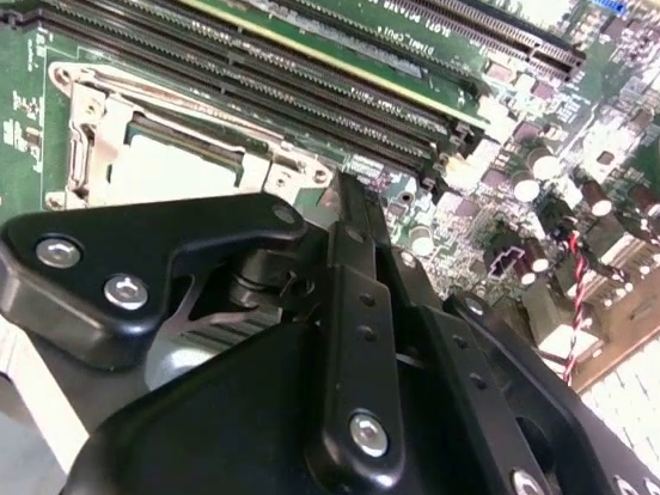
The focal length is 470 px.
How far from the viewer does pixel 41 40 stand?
0.148m

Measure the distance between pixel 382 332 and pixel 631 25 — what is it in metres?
0.119

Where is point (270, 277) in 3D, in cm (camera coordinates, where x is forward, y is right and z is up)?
(11.2, -1.4, -0.7)

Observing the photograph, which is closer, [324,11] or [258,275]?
[258,275]

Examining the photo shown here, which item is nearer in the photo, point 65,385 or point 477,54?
point 65,385

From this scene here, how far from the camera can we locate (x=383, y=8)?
135 millimetres

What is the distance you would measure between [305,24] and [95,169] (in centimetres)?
9.6

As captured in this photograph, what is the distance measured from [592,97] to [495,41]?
0.041 m

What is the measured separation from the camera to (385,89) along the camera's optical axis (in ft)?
0.482

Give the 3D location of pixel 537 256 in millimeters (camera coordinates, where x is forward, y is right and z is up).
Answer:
(173, 75, -3)

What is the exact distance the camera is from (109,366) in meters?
0.071

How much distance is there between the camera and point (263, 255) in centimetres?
10.9

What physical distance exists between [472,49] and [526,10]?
0.017m

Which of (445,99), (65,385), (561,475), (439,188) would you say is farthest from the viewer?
(439,188)

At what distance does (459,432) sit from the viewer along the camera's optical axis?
0.246 feet

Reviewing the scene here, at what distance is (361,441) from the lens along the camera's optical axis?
0.206 ft

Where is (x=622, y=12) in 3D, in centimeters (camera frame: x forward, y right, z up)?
(13.2, 8.2, 6.6)

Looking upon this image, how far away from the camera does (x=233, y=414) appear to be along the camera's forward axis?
0.065 metres

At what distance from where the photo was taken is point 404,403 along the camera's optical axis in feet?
0.271

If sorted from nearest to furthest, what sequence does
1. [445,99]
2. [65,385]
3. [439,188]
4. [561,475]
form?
[65,385] → [561,475] → [445,99] → [439,188]

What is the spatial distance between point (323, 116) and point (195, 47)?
0.046 m

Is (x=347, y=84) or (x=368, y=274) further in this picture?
(x=347, y=84)

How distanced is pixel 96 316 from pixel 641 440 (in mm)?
165
